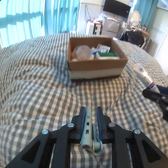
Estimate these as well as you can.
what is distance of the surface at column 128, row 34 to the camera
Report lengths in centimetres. Close to 107 cm.
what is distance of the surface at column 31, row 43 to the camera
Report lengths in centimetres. Close to 49 cm.
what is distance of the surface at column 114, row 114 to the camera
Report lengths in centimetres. Close to 24 cm.
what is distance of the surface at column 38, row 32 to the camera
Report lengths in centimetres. Close to 146 cm.
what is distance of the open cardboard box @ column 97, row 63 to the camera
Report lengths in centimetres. Close to 27 cm.
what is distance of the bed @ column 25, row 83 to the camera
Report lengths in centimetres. Close to 22 cm.
